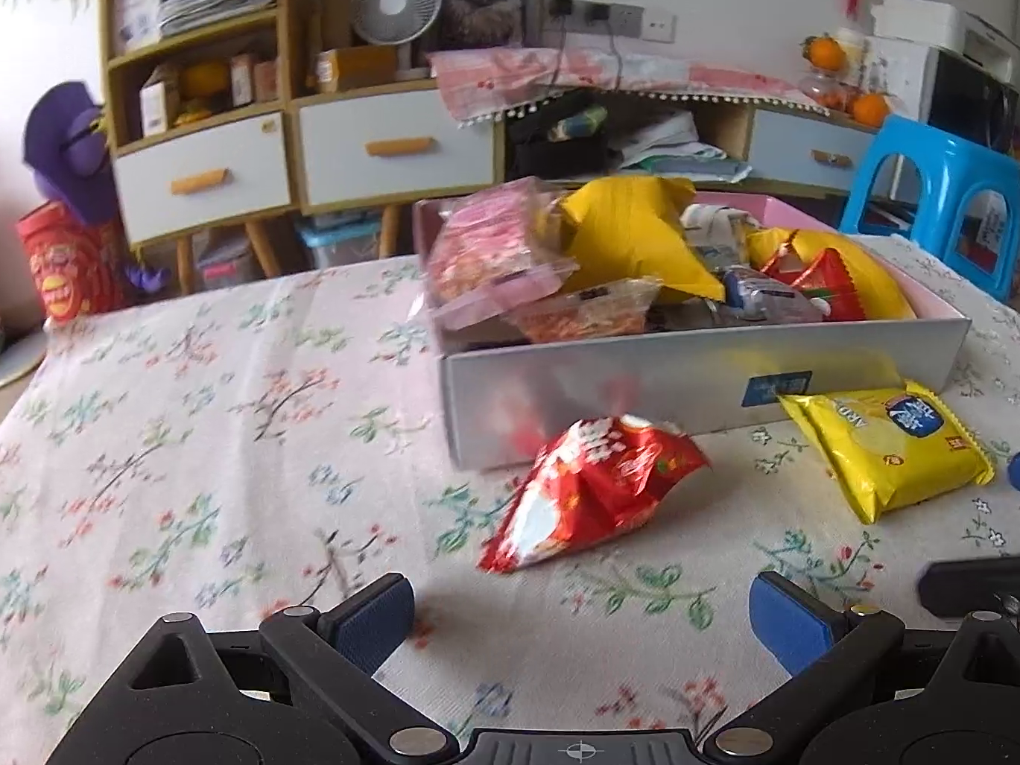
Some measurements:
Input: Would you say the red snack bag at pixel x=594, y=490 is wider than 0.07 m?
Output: No.
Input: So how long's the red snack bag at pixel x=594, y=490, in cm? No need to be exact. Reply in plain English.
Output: The estimated length of the red snack bag at pixel x=594, y=490 is 7 cm.
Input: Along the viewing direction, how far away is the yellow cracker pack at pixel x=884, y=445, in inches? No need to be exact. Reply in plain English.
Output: The yellow cracker pack at pixel x=884, y=445 appears at a camera distance of 7 in.
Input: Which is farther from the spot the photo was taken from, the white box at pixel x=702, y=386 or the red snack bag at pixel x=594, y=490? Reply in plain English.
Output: Seen from the camera, of the white box at pixel x=702, y=386 and the red snack bag at pixel x=594, y=490 the further one is the white box.
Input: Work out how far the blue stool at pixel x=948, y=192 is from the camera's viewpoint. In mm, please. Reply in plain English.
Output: Relative to the camera, the blue stool at pixel x=948, y=192 sits at a depth of 820 mm.
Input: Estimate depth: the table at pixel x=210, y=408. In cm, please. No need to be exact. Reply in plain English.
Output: The table at pixel x=210, y=408 has a depth from the camera of 22 cm.
